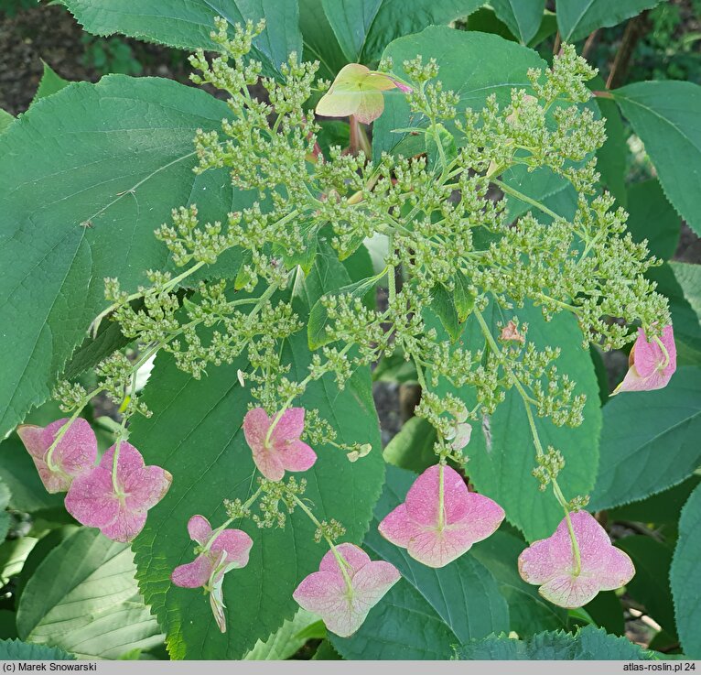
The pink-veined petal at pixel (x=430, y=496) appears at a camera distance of 0.361 m.
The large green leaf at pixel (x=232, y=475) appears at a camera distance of 0.411 m.
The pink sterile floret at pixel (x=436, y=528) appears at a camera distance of 0.360 m.
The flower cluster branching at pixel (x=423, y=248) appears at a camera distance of 0.342 m.
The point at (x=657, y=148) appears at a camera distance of 0.505 m.
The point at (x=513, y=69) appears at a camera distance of 0.433 m.
